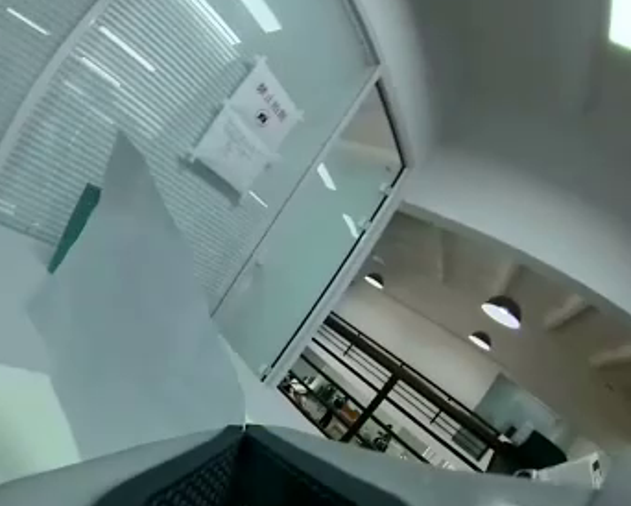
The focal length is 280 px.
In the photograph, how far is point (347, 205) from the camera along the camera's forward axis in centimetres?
192.1

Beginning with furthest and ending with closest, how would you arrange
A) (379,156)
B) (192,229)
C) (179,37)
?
1. (379,156)
2. (192,229)
3. (179,37)

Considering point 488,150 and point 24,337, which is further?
point 488,150

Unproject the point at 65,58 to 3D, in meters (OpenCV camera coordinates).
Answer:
(-0.601, -0.546, 0.473)

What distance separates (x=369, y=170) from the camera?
1.941 m

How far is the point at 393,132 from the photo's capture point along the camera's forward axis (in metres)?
1.874

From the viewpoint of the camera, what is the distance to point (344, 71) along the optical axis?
4.121 ft

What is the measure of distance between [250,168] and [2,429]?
1077mm

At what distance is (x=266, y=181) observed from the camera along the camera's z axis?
1.187 m

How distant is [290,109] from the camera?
1105 millimetres

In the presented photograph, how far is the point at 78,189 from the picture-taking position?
0.630 m

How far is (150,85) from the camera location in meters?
0.686

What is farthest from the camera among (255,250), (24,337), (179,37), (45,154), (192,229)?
(255,250)

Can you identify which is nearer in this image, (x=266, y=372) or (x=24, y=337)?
(x=24, y=337)

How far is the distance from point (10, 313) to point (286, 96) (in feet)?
3.732

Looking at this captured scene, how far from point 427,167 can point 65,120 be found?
7.651 ft

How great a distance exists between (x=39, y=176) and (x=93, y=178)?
15.7 centimetres

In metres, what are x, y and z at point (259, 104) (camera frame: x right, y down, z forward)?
(-0.189, -0.563, 0.987)

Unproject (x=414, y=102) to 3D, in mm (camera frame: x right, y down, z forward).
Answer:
(674, -989, 1785)

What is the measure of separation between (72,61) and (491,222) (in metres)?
2.346

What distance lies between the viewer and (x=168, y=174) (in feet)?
2.775

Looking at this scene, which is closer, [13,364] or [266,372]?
[13,364]

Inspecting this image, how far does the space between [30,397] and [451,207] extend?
2.353 m
